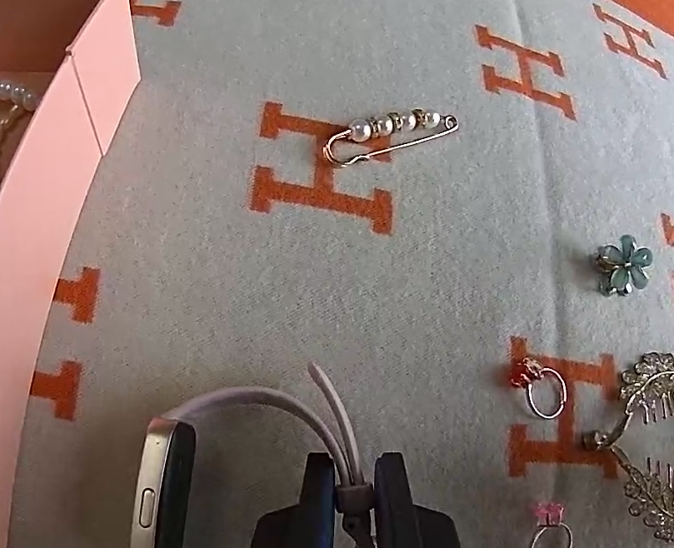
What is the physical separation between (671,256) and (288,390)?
174 millimetres

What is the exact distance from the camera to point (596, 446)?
152mm

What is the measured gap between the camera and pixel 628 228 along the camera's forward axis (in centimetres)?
19.0

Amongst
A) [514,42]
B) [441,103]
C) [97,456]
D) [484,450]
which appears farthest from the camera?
[514,42]

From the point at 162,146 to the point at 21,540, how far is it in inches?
5.12

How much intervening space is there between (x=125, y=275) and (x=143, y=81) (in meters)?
0.076

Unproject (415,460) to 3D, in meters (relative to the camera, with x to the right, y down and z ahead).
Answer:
(0.023, 0.053, 0.140)

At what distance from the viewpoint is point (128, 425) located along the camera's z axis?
0.420 ft

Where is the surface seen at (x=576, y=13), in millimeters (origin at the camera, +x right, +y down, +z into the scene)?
(134, -154, 244)

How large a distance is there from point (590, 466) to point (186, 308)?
140 millimetres

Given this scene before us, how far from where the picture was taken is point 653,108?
228 mm

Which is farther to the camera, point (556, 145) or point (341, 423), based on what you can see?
point (556, 145)

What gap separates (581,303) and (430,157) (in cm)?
7.6

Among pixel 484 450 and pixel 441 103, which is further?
pixel 441 103

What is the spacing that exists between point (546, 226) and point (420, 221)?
51 millimetres

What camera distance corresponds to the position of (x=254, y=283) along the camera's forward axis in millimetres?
150

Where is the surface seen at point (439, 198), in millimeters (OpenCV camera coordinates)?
(35, -26, 173)

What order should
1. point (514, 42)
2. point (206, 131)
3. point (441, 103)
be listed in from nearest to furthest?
point (206, 131), point (441, 103), point (514, 42)

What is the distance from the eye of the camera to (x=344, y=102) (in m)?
0.181

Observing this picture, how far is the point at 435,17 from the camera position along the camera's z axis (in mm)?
211

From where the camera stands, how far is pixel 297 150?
16.9 centimetres

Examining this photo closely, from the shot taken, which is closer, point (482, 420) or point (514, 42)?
point (482, 420)

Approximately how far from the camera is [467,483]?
5.50 inches
